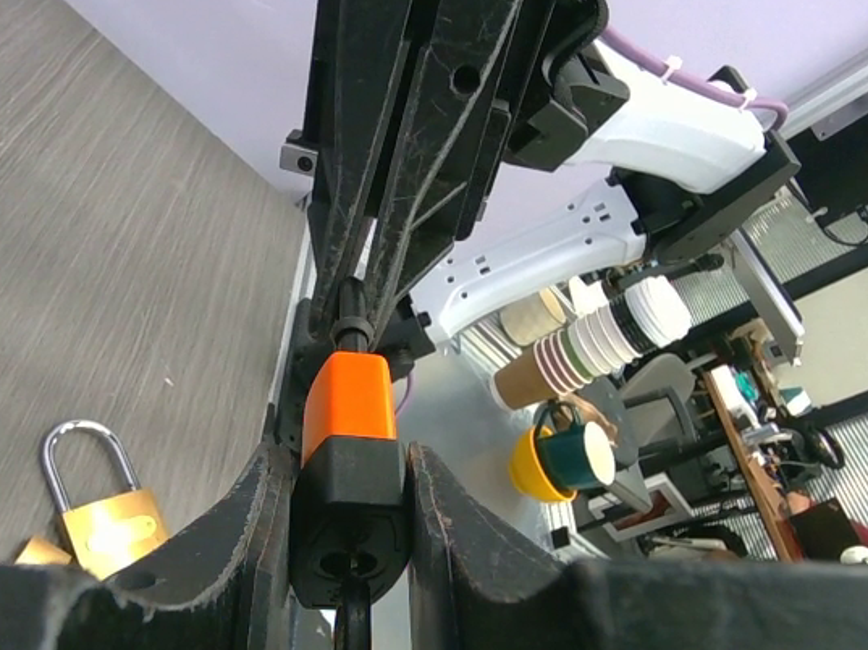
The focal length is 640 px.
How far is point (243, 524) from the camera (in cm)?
9.1
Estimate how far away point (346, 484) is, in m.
0.116
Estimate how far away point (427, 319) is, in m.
0.535
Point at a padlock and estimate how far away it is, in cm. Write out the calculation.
Pixel: (113, 531)
Edge pixels: (58, 510), (138, 479)
Size in pixels = √((138 - 58)² + (510 - 479)²) = 86 px
Actual size ≈ 5.5 cm
Distance = focal length · actual size / size in pixels = 640 · 5.5 / 86 = 40.9 cm
